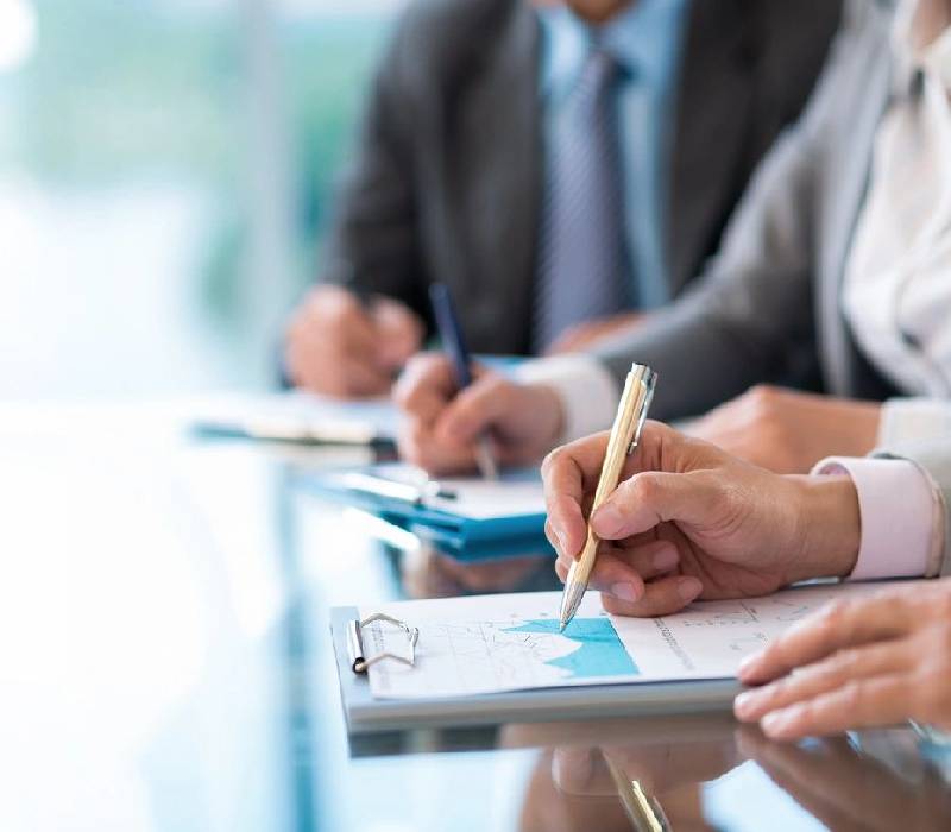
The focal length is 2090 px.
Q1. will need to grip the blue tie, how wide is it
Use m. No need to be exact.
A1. 0.09

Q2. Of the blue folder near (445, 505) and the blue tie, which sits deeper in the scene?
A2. blue tie

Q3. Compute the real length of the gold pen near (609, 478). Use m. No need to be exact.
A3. 0.14

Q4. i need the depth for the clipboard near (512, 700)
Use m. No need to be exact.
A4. 0.96

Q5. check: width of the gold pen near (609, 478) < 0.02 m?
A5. Yes

